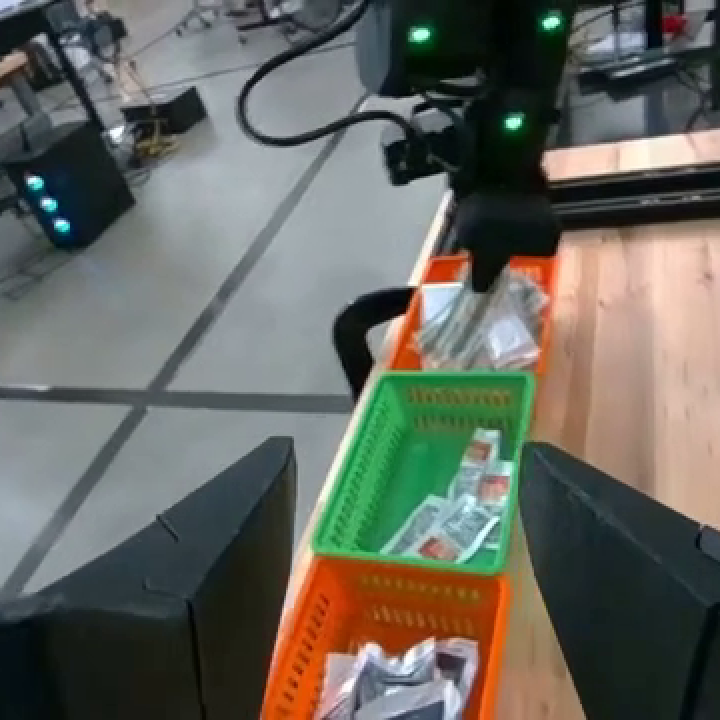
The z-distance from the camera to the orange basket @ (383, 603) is 37cm.
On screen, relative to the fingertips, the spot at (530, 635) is lower.
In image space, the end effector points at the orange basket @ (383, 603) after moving down.
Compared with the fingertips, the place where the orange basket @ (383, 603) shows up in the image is lower.
